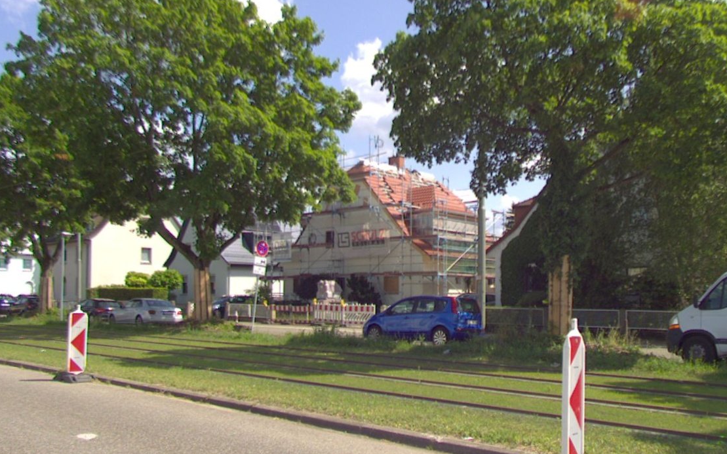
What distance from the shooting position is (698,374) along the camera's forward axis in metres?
11.9

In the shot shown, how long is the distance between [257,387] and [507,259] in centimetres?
2394

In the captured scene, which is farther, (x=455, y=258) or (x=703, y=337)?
(x=455, y=258)

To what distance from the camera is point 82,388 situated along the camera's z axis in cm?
1106

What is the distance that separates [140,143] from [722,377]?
72.5ft

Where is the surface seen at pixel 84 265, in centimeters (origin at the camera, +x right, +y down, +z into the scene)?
(-2593, 359, 6273)

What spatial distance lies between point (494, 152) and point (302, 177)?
850 cm

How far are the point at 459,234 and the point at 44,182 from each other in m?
25.0

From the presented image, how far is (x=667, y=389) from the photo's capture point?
10.2m

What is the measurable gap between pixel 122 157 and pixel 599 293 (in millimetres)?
20077

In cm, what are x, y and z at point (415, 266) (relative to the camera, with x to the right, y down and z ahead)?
(303, 222, 3738)

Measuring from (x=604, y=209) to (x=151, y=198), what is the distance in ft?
58.3

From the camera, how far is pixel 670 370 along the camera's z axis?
40.1ft

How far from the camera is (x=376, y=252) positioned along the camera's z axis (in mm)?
38417

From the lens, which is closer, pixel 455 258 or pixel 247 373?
pixel 247 373

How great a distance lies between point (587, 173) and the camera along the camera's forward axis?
16576 millimetres

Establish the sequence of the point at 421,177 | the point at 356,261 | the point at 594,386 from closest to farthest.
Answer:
the point at 594,386 → the point at 356,261 → the point at 421,177

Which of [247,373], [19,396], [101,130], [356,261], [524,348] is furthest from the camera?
[356,261]

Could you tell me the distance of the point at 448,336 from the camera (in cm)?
1836

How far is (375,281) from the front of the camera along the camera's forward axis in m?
39.4

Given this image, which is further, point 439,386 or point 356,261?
point 356,261

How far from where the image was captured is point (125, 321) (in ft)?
105

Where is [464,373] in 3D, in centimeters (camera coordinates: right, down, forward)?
(196, 276, 1239)
